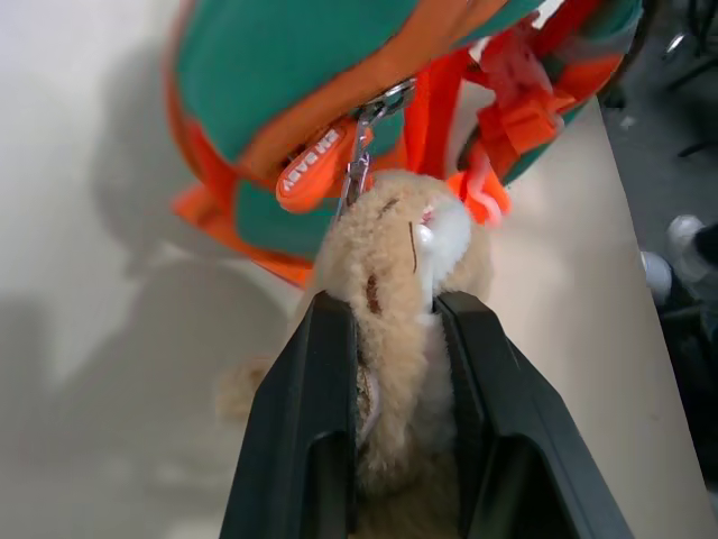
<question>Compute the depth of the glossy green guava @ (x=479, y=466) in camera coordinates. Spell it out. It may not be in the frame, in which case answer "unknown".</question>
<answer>unknown</answer>
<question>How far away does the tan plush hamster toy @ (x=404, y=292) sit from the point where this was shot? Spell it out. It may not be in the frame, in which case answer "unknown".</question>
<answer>eight centimetres</answer>
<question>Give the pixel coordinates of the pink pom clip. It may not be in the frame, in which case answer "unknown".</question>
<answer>unknown</answer>
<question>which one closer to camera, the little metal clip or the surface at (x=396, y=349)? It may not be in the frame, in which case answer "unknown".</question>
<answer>the surface at (x=396, y=349)</answer>
